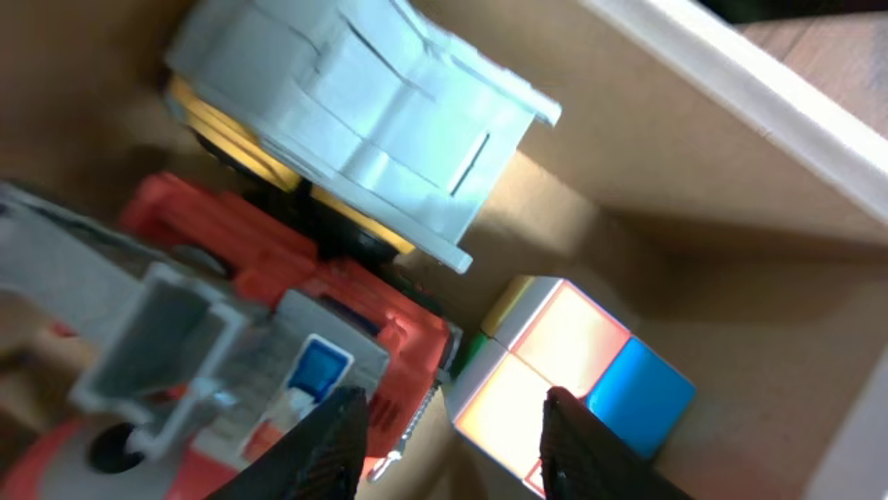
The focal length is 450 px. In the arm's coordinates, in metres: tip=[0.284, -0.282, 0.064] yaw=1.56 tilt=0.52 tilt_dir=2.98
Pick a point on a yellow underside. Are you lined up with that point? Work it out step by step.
Yellow underside: at (239, 147)
Where the gripper would land: (436, 384)
Gap right in the image ≈ -0.054 m
Gap up in the image ≈ 0.062 m
Image right, in the arm's axes = (cos(yaw), sin(yaw)) = (cos(1.56), sin(1.56)) = (0.011, 1.000)
Image up, in the arm's axes = (-sin(yaw), cos(yaw)) = (-1.000, 0.011)
Move = gap right · image right + gap up · image up = -0.054 · (0.011, 1.000) + 0.062 · (-1.000, 0.011) = (-0.063, -0.053) m
New position = tip + move = (0.284, -0.282) + (-0.063, -0.053) = (0.221, -0.335) m
Length of the move = √((-0.063)² + (-0.053)²) = 0.082 m
Lined up (within 0.02 m)? 0.082 ≥ 0.02, so no
